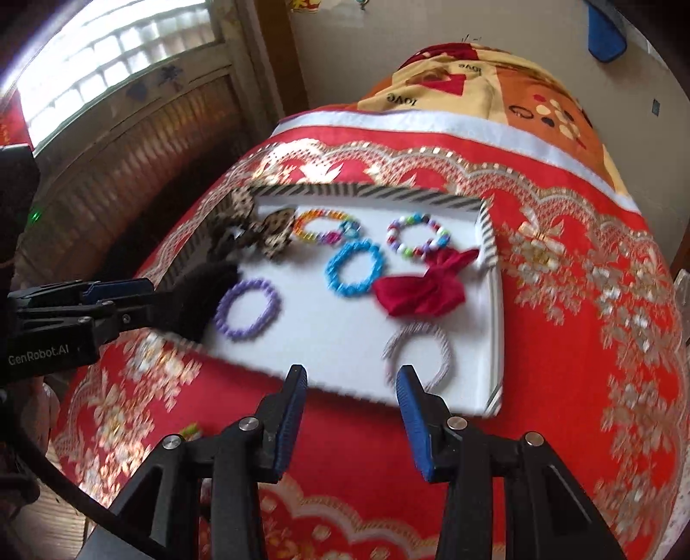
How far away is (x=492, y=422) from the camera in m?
0.16

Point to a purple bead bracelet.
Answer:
[248, 310]

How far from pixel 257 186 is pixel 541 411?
399 millimetres

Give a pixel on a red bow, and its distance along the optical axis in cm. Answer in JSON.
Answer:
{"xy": [420, 288], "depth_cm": 21.0}

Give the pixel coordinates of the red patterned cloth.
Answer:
(581,301)

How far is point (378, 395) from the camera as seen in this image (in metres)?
0.19

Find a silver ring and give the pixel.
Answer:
[418, 353]

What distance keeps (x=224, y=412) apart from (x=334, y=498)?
11.4 centimetres

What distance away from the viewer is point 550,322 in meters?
0.20

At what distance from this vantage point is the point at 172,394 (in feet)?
0.68

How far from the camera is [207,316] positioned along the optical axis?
0.24 meters

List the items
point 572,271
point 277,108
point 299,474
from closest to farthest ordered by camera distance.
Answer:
1. point 299,474
2. point 572,271
3. point 277,108

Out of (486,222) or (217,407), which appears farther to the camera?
(486,222)

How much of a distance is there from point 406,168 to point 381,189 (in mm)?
78

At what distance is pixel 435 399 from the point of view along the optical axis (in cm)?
9.1

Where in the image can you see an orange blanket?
[495,86]

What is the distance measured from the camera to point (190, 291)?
0.22 metres

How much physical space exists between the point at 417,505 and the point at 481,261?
222 mm

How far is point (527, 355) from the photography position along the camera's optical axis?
0.19m

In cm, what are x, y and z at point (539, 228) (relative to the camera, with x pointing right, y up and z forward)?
(24.2, 9.8, 26.1)

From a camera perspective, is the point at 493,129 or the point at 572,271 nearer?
the point at 572,271

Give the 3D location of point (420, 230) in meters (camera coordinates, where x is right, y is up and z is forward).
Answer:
(0.080, 0.083, 0.275)
